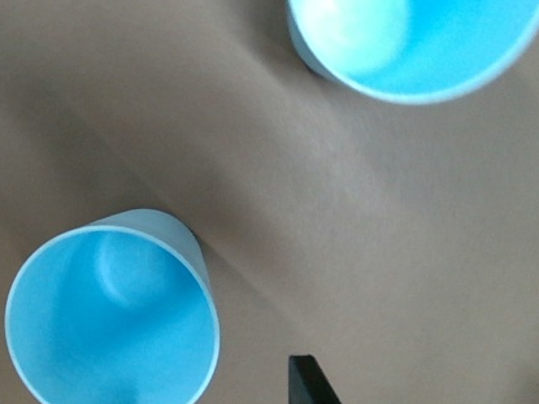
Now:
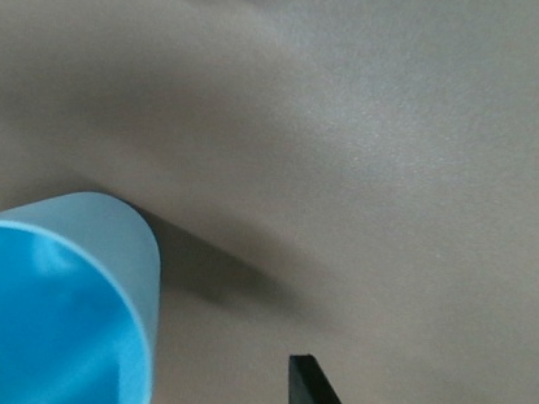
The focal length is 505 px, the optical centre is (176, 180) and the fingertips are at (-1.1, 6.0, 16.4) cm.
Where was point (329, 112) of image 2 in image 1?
[365, 201]
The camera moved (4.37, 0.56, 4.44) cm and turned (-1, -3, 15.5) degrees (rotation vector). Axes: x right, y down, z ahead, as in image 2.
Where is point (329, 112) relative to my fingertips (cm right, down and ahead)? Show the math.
In image 1: (365, 201)
Lens distortion: small
Corrected for the turn = (365, 201) rotated by (1, 3, -15.5) degrees = (393, 137)
Disparity in x = 393 - 329 = 64 px
Pixels from centre = 393 - 176 = 217 px
Depth = (focal length * move right - pixels from centre * move ahead) / disparity = (505 * 4.37 - 217 * 4.44) / 64 = (2206.85 - 963.48) / 64 = 1243.37 / 64 = 19.4 cm
Right of the camera = (x - centre x) * depth / focal length = (329 - 176) * 19.4 / 505 = 5.9 cm
Down from the camera = (y - centre y) * depth / focal length = (112 - 180) * 19.4 / 505 = -2.6 cm
Offset = (right, down, depth) - fingertips = (5.9, -2.6, 19.4) - (-1.1, 6.0, 16.4) = (7.0, -8.6, 3.0) cm
Between the fingers? no
